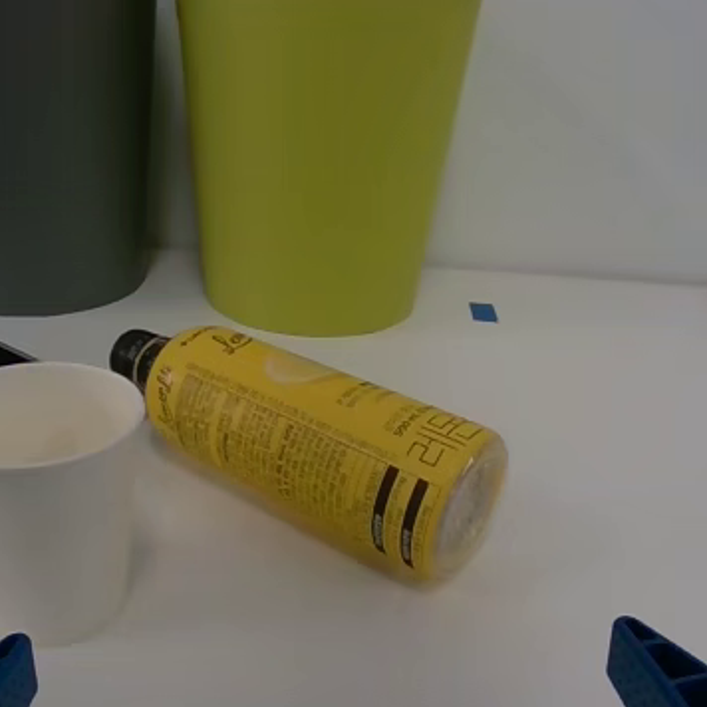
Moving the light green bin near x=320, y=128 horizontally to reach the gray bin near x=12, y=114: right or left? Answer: left
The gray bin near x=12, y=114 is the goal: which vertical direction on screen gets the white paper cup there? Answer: up
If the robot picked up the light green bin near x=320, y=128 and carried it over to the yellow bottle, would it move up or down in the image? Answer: down
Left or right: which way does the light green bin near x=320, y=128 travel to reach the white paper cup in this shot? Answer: left
